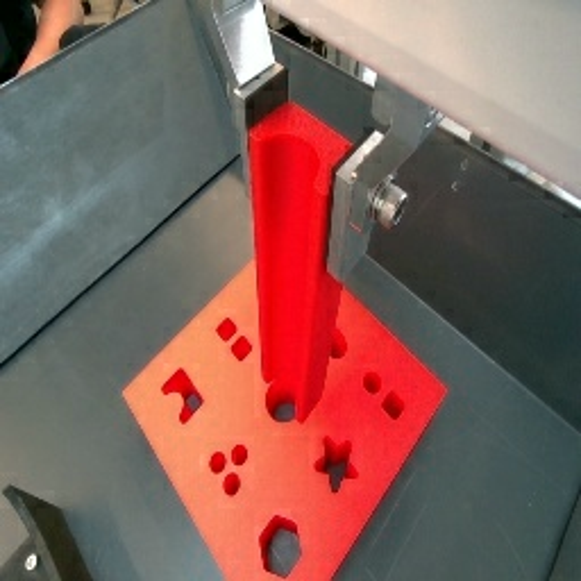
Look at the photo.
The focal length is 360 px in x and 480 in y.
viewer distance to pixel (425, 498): 338 mm
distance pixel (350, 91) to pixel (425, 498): 331 mm
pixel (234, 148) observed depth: 569 mm
